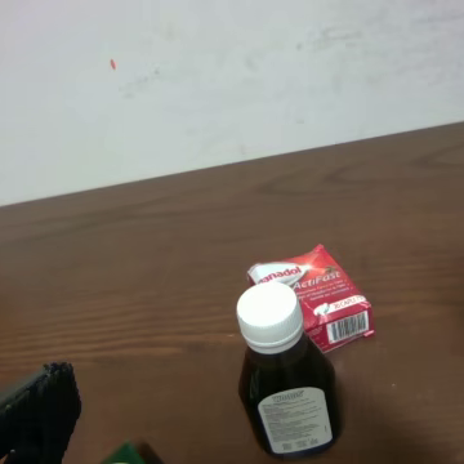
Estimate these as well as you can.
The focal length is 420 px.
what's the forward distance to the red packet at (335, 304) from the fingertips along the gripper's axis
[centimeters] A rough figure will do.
Approx. 17 centimeters
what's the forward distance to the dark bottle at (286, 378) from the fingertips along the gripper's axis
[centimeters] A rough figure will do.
Approx. 8 centimeters
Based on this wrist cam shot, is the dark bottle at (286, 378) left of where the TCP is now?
No
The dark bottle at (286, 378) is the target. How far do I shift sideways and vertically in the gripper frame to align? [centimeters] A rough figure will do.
Right by 1 centimeter; down by 8 centimeters
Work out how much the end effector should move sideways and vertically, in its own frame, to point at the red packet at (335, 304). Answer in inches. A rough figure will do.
Right by 2 inches; down by 4 inches
